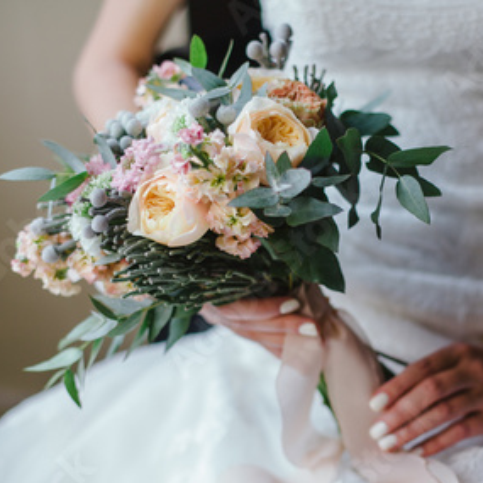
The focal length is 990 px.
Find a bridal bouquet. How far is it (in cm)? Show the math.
Pixel: (207, 199)
Opposite edges: (41, 280), (387, 114)
Apparent span = √((387 − 41)² + (280 − 114)²) = 384 px
Real span ≈ 33.2 cm
Distance = focal length × real span / apparent span = 990 × 33.2 / 384 = 85.6 cm
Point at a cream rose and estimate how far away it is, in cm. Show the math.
Pixel: (272, 129)
Opposite edges: (239, 114), (307, 146)
Apparent span = √((307 − 239)² + (146 − 114)²) = 75 px
Real span ≈ 6.3 cm
Distance = focal length × real span / apparent span = 990 × 6.3 / 75 = 83.2 cm
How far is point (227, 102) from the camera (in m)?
0.854
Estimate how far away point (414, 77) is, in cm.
110.9
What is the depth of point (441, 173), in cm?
113.5
